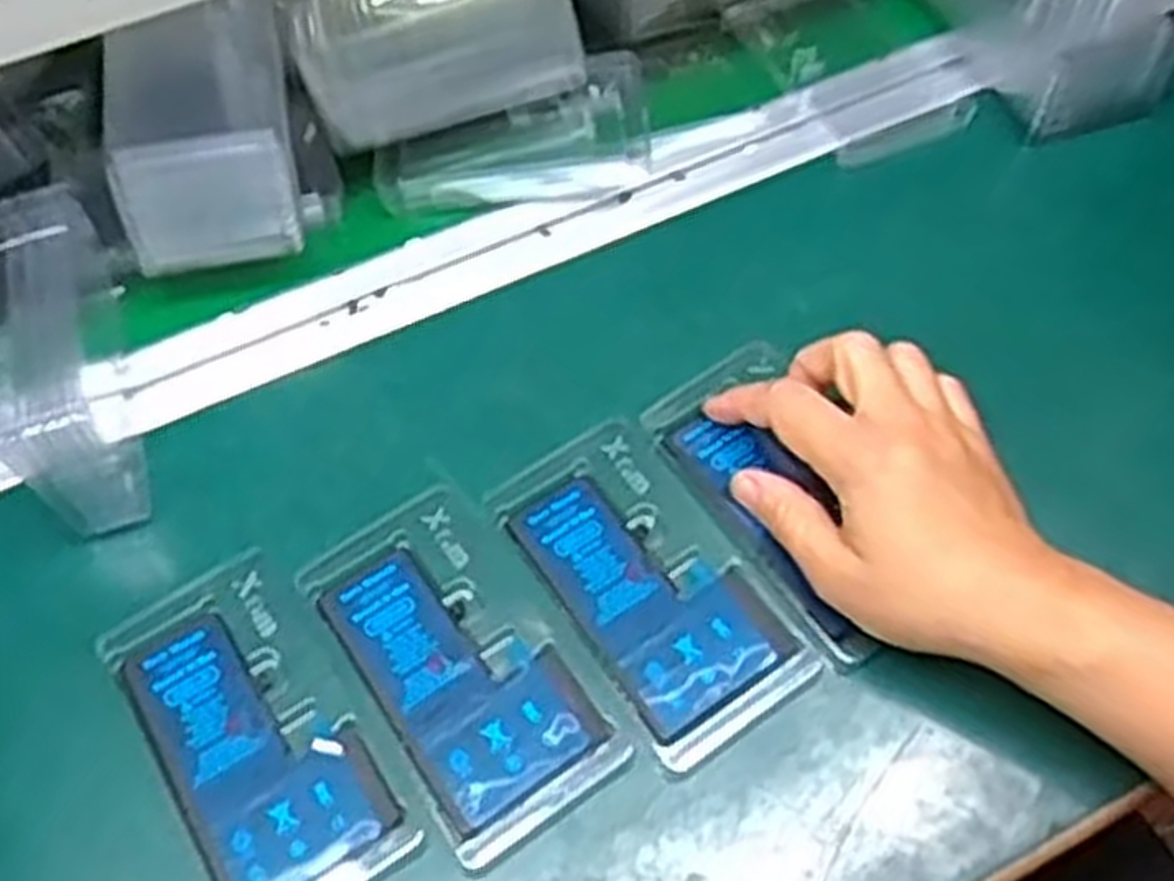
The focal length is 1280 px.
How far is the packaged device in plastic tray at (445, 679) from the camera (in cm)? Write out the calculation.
Opposite edges: (368, 526), (556, 818)
Physical size ≈ 12.9 cm
Size in pixels = √((556 − 368)² + (818 − 526)²) = 347 px
Distance from the camera = focal length × physical size ÷ size in pixels = 1280 × 12.9 ÷ 347 = 47.6 cm
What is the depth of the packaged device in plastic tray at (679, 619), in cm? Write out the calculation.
Opposite edges: (550, 456), (750, 725)
Physical size ≈ 12.9 cm
Size in pixels = √((750 − 550)² + (725 − 456)²) = 335 px
Distance from the camera = focal length × physical size ÷ size in pixels = 1280 × 12.9 ÷ 335 = 49.3 cm
